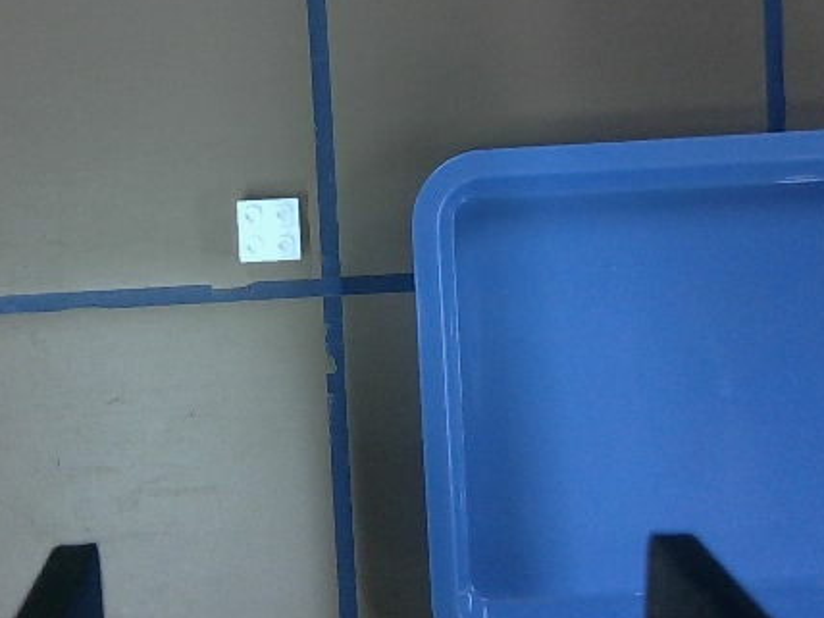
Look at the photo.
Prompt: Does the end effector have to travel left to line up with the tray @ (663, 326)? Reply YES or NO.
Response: NO

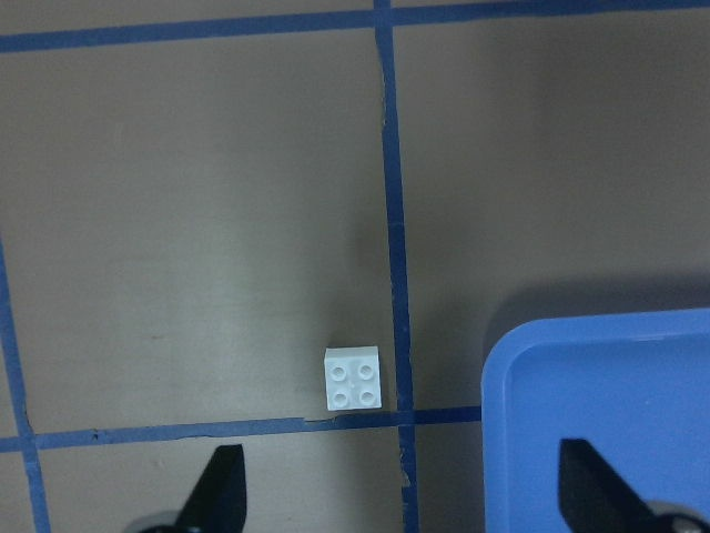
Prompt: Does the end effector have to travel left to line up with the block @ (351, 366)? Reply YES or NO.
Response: YES

